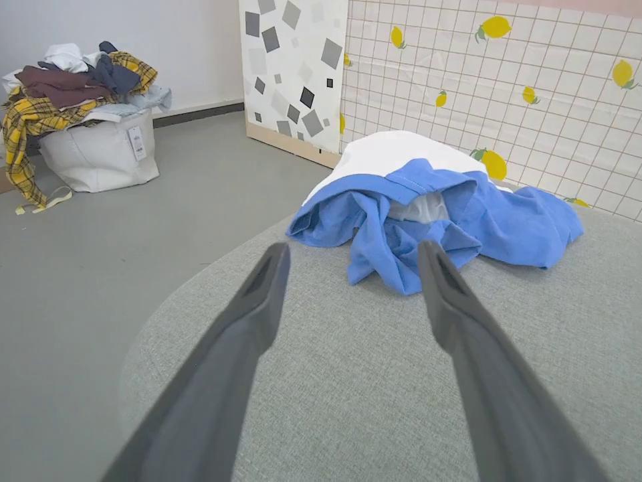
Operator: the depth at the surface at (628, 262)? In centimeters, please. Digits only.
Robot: 31.6
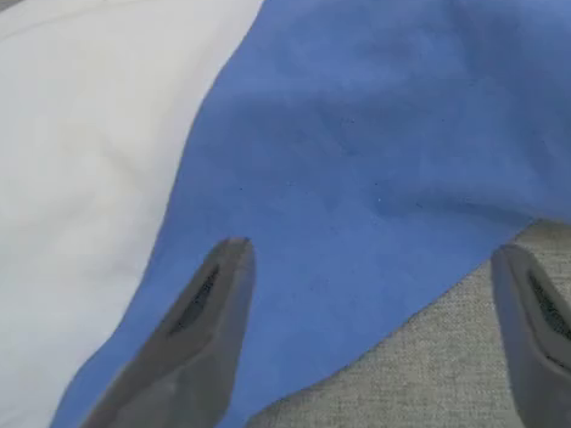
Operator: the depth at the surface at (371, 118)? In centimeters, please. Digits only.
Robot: 17.0
